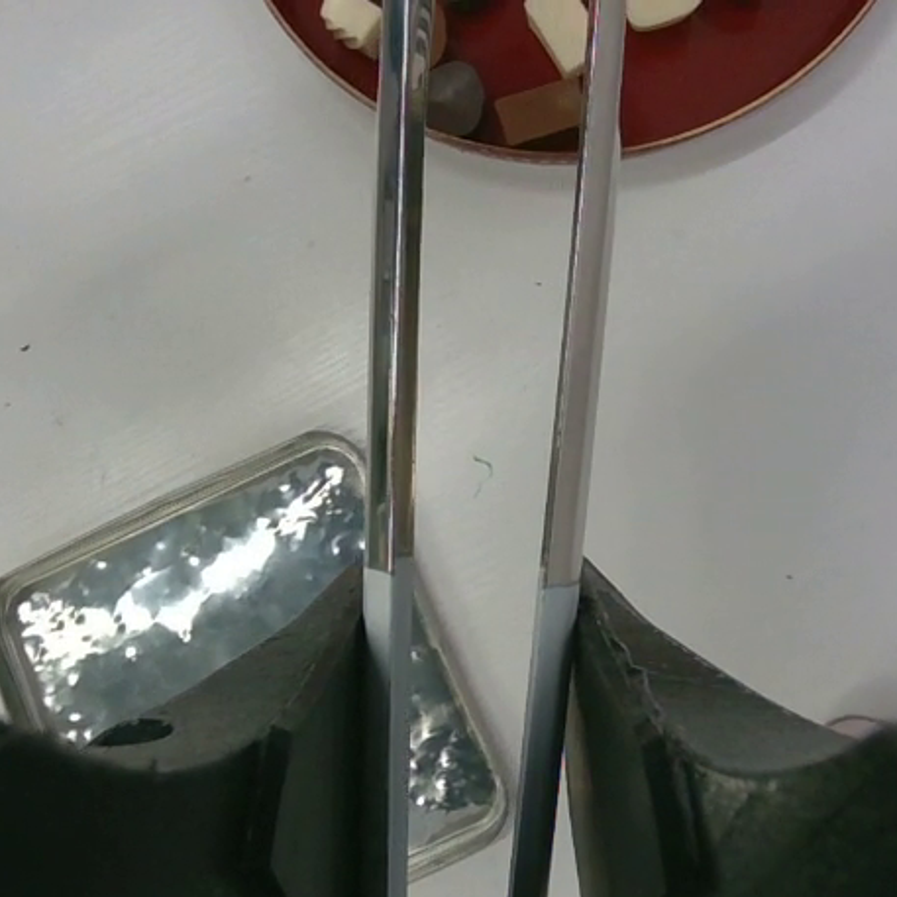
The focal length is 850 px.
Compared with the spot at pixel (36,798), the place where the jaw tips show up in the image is higher.
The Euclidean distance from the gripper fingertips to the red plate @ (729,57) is 12.2 inches.
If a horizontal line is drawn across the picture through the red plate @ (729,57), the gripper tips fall below it.
